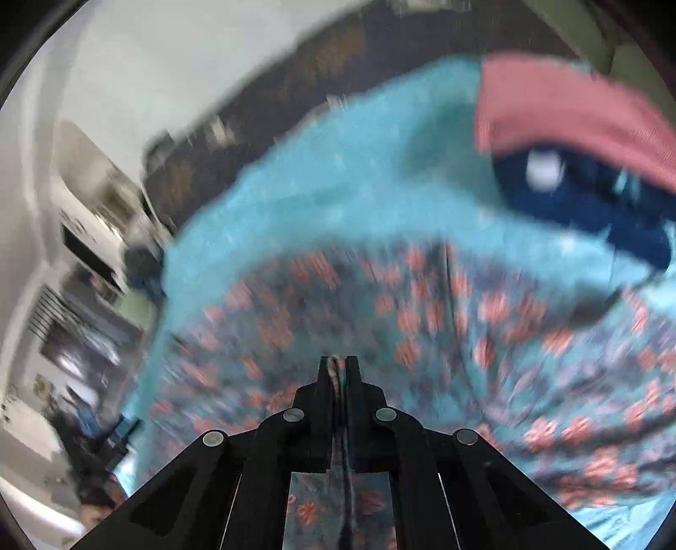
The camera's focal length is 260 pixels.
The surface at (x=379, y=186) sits 12.5 inches from the camera.
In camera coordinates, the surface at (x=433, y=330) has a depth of 6.3 inches.
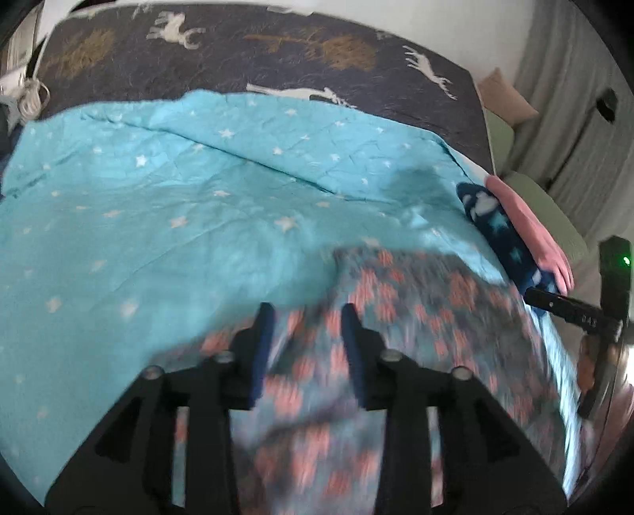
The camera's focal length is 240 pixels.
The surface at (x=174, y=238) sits 9.0 inches from the camera.
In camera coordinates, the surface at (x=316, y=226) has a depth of 11.3 inches.
